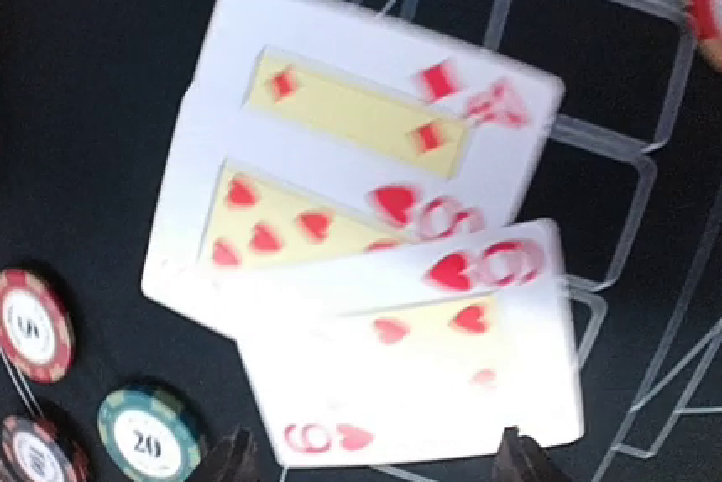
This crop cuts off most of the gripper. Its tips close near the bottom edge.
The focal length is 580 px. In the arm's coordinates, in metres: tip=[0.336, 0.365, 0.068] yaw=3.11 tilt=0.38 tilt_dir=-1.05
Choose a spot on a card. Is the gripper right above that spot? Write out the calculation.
Card: at (395, 355)
Where the gripper would land: (417, 351)
Offset right in the image ≈ -0.006 m
Offset up in the image ≈ -0.001 m
Image right, in the arm's axes = (cos(yaw), sin(yaw)) = (cos(3.11), sin(3.11)) = (-1.000, 0.032)
Image up, in the arm's axes = (-sin(yaw), cos(yaw)) = (-0.032, -1.000)
Move = offset right · image right + offset up · image up = -0.006 · (-1.000, 0.032) + (-0.001) · (-0.032, -1.000) = (0.006, 0.001) m
Target = tip + move = (0.336, 0.365) + (0.006, 0.001) = (0.342, 0.366) m
Distance to move = √(0.006² + 0.001²) = 0.006 m
Lined up (within 0.02 m)? 0.006 < 0.02, so yes
